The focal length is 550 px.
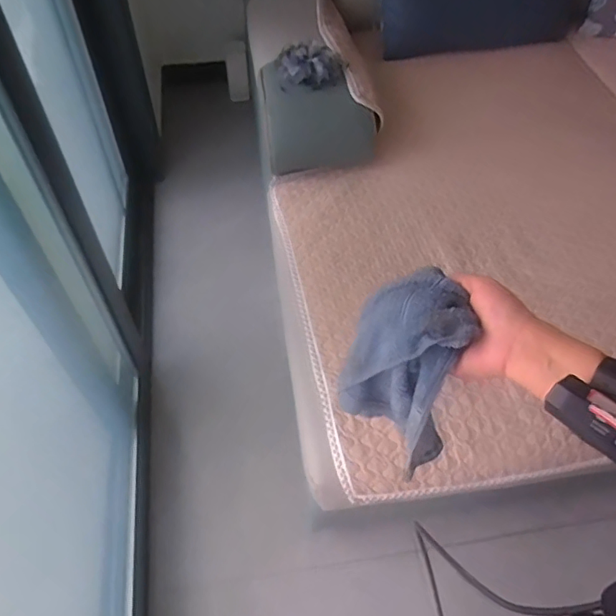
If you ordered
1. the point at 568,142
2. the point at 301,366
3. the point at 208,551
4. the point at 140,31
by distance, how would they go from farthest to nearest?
the point at 140,31, the point at 568,142, the point at 208,551, the point at 301,366

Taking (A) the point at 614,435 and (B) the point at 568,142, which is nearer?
(A) the point at 614,435

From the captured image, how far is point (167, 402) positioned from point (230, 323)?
27.3cm

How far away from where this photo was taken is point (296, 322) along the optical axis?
1.11 meters

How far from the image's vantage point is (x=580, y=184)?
1306mm

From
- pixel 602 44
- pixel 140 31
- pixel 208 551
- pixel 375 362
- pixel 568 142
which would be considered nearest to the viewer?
pixel 375 362

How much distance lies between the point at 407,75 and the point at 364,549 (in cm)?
129.6

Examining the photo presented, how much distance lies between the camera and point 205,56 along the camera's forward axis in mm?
2162

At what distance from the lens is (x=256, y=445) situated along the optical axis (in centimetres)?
139.7

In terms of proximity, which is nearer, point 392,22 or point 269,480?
point 269,480

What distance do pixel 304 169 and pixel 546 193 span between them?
586mm

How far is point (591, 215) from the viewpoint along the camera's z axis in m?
1.24

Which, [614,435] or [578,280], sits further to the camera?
[578,280]

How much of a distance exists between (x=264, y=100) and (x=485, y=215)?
2.046 ft

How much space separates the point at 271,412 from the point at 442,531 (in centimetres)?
50.9

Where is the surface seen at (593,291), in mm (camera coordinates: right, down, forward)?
(587, -33, 1123)

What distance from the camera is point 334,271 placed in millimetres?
1154

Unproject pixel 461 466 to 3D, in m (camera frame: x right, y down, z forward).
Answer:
(0.263, 0.272, 0.934)

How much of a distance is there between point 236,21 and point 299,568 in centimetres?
187.3

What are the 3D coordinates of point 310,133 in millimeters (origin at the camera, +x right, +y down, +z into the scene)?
(6, -437, 1368)

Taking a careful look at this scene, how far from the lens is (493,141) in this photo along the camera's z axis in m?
1.42

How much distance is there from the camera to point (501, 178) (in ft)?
4.34

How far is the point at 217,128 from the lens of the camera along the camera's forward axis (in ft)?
7.37
